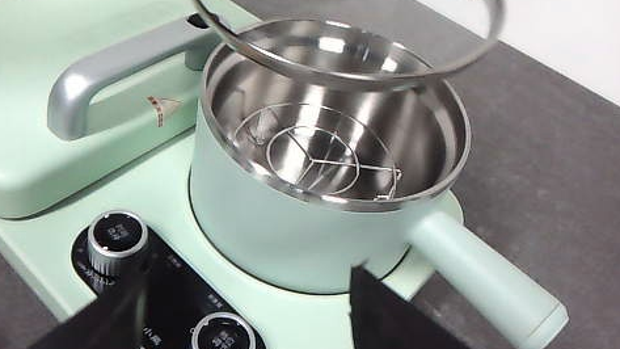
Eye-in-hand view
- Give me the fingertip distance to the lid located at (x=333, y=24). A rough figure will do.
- About 29 cm from the lid located at (x=333, y=24).
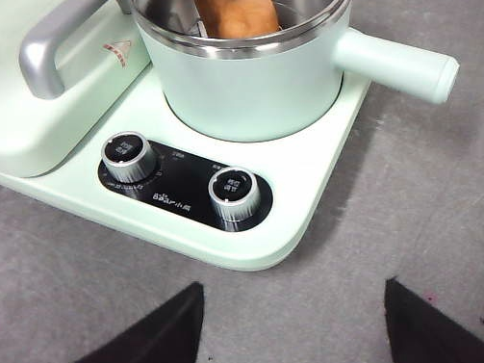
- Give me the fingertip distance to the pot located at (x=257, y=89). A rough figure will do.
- About 20 cm from the pot located at (x=257, y=89).
